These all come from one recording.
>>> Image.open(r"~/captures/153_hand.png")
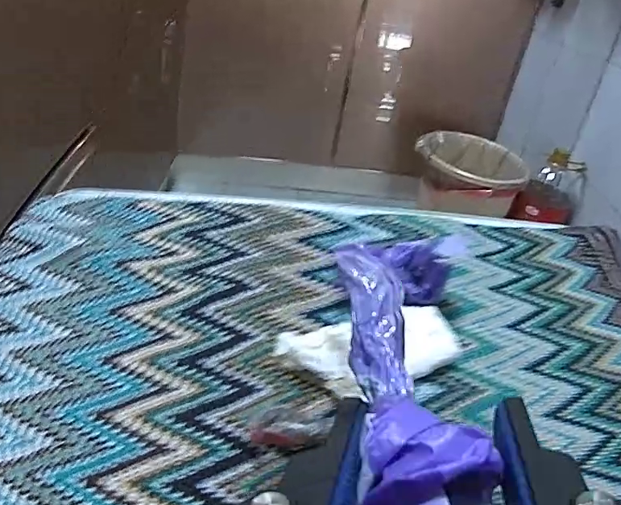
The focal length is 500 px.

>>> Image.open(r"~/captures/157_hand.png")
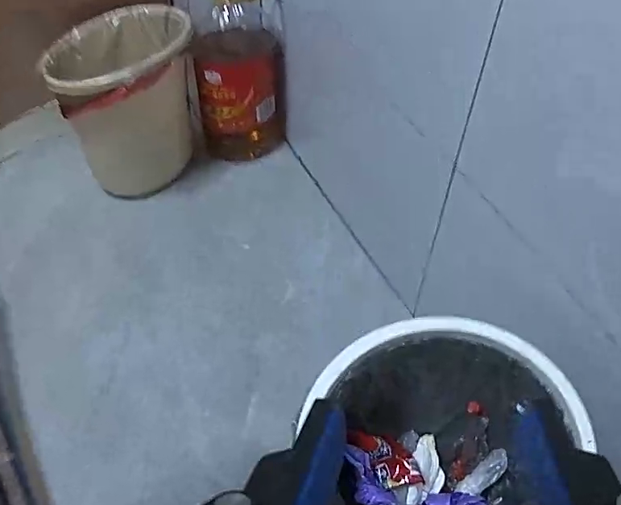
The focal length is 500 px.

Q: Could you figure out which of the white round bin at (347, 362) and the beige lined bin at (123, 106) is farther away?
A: the beige lined bin
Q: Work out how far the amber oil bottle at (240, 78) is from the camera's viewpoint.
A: 82 cm
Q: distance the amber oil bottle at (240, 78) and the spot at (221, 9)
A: 13 cm
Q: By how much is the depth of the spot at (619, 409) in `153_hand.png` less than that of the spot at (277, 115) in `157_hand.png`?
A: 63 cm
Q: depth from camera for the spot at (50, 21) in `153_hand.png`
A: 48 cm
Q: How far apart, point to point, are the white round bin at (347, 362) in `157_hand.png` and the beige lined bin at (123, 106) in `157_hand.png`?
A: 56 cm
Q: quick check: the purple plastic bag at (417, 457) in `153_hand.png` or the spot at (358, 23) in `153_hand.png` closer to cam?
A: the purple plastic bag at (417, 457) in `153_hand.png`
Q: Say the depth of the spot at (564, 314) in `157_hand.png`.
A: 42 cm
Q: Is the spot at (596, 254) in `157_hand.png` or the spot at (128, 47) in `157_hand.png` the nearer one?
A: the spot at (596, 254) in `157_hand.png`
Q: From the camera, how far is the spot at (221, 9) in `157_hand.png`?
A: 77 cm
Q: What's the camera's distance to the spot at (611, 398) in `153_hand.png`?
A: 30 cm
